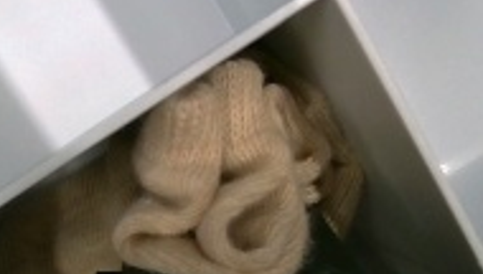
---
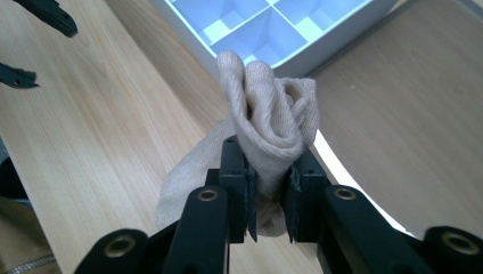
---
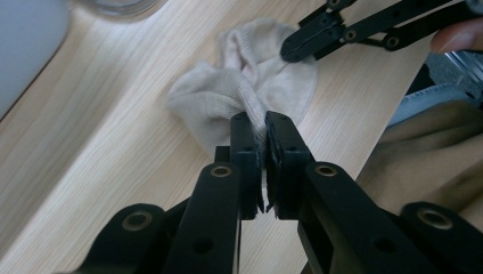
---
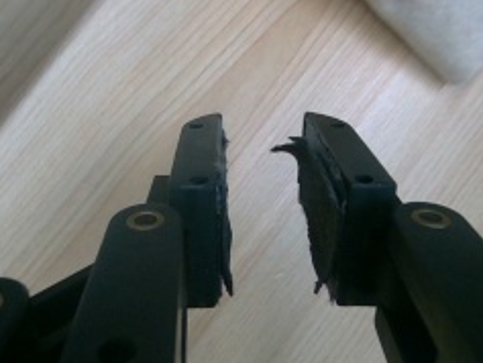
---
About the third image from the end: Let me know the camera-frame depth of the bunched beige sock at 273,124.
Approximately 3.3 inches.
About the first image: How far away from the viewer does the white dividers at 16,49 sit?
Maybe 4.5 inches.
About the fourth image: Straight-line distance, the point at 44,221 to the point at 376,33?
Close to 5.2 inches.
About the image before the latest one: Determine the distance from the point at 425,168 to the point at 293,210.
Straight line: 8.5 inches.
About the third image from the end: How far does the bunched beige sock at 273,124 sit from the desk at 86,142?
Around 9.6 inches.
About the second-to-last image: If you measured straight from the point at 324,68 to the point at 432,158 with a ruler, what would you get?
Best guess: 5.9 inches.
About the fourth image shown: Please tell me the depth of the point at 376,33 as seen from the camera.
6.2 inches from the camera.
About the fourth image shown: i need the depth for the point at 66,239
The depth is 5.5 inches.
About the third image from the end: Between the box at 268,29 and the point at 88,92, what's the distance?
Just about 8.1 inches.
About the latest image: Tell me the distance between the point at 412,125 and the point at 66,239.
Just about 5.0 inches.
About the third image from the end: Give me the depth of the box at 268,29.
It's roughly 9.8 inches from the lens.
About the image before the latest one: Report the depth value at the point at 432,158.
9.4 inches from the camera.
